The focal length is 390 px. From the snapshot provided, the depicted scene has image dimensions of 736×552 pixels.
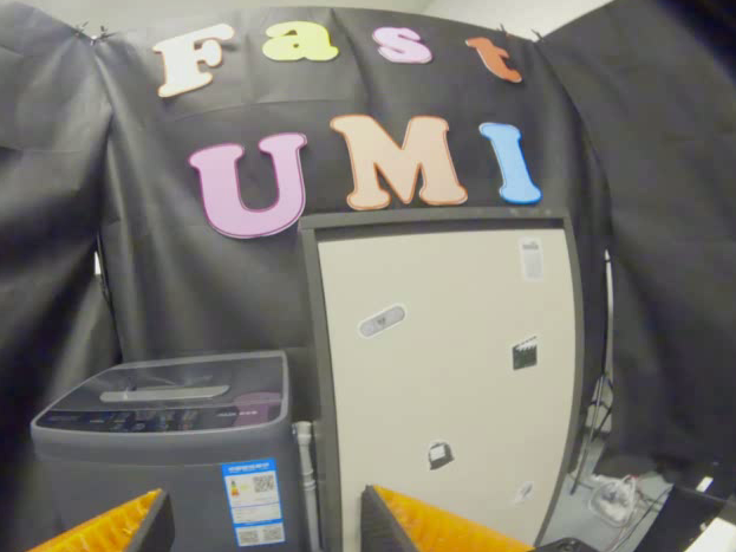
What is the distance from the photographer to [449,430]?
0.425m

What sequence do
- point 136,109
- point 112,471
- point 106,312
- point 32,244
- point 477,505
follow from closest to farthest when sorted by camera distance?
point 112,471 → point 477,505 → point 32,244 → point 106,312 → point 136,109

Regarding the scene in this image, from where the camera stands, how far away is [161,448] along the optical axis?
330 millimetres

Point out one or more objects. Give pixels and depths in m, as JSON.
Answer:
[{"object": "pale panel", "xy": [449, 367], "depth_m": 0.426}, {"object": "washing machine", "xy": [170, 474], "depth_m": 0.327}]

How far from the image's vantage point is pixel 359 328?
40.2 centimetres

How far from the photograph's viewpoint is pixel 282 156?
91.4 cm

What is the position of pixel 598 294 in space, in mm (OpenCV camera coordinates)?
(761, 30, 1101)

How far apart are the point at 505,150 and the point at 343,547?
1.105m

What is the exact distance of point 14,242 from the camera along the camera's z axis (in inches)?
19.36

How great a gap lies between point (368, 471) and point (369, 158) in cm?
78.9

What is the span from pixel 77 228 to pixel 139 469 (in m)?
0.656

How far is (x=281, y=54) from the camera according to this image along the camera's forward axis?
94.3cm

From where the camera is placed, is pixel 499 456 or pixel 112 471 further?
pixel 499 456

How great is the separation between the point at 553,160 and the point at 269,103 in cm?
84.3

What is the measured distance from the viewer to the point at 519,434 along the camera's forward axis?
45.2 centimetres

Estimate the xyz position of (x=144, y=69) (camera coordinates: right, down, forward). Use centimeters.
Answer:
(-58.4, -75.2, 85.8)

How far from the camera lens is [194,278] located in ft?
2.890

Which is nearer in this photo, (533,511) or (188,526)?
(188,526)
